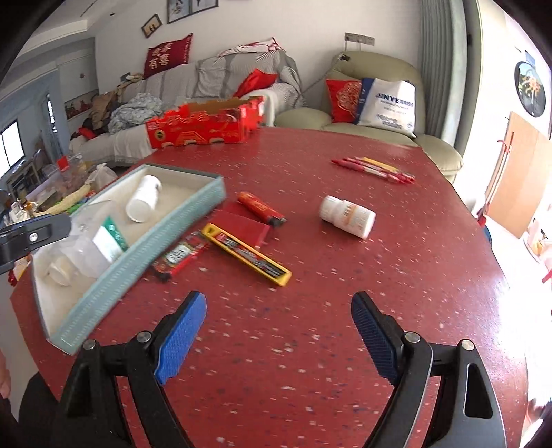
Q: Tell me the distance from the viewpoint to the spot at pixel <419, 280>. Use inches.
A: 7.2
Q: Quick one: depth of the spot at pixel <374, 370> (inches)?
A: 4.9
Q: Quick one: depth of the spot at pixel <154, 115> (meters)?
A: 1.447
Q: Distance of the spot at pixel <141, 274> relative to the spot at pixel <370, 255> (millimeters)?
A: 244
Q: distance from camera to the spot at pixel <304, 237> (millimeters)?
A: 233
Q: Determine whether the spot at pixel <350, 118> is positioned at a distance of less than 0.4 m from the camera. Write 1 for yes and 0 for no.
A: 0
